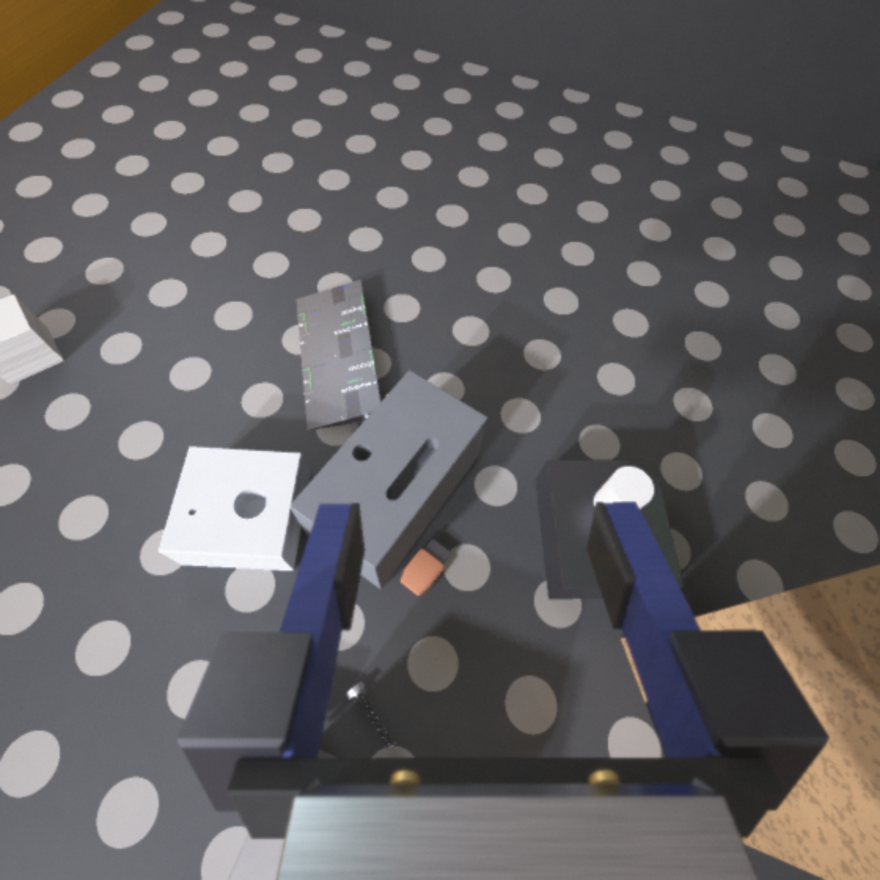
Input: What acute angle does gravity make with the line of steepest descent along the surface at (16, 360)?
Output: 0°.
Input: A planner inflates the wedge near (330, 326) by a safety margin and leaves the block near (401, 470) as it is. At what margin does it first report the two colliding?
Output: 0.5 in.
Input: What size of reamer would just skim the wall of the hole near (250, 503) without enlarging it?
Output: 0.7 in.
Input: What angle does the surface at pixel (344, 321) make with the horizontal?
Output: 15°.
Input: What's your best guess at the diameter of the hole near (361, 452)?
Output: 0.4 in.
